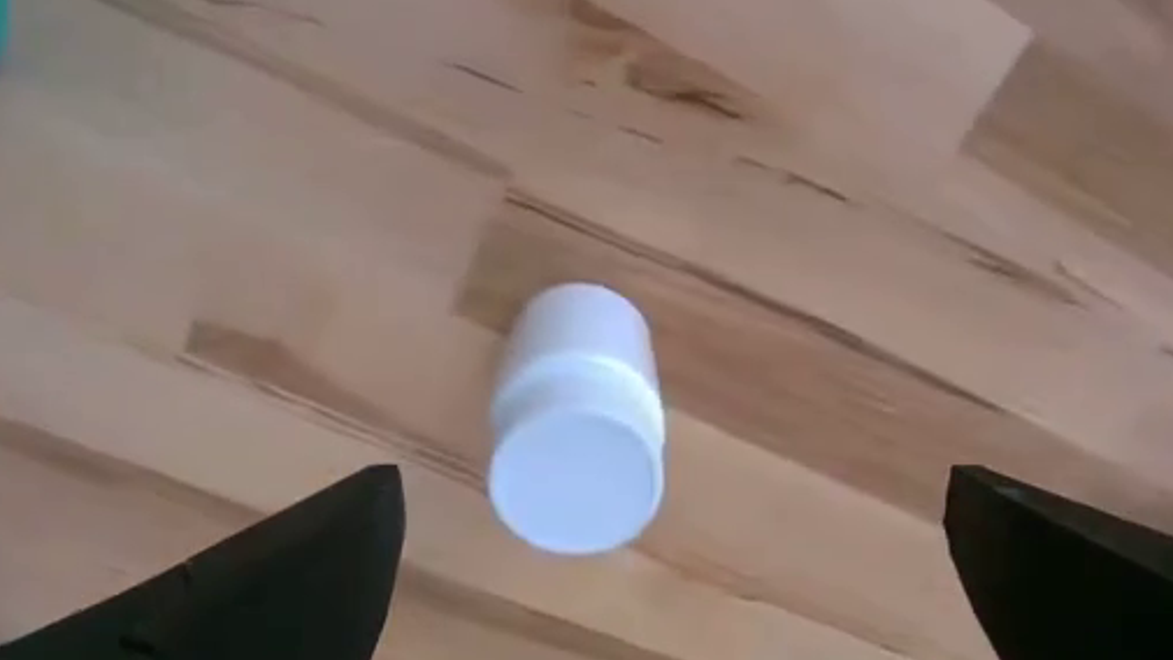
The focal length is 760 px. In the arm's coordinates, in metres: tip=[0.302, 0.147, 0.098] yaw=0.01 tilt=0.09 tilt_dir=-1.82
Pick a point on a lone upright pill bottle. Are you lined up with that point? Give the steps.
Lone upright pill bottle: at (572, 419)
Going straight down, the gripper lands at: (665, 260)
Gap right in the image ≈ -0.020 m
Gap up in the image ≈ -0.011 m
Image right, in the arm's axes = (cos(yaw), sin(yaw)) = (cos(0.01), sin(0.01)) = (1.000, 0.010)
Image up, in the arm's axes = (-sin(yaw), cos(yaw)) = (-0.010, 1.000)
Move = gap right × image right + gap up × image up = -0.020 × (1.000, 0.010) + (-0.011) × (-0.010, 1.000) = (-0.020, -0.011) m
Goal = tip + move = (0.302, 0.147) + (-0.020, -0.011) = (0.282, 0.136) m
Length of the move = √((-0.020)² + (-0.011)²) = 0.023 m
Lined up (within 0.02 m)? 0.023 ≥ 0.02, so no
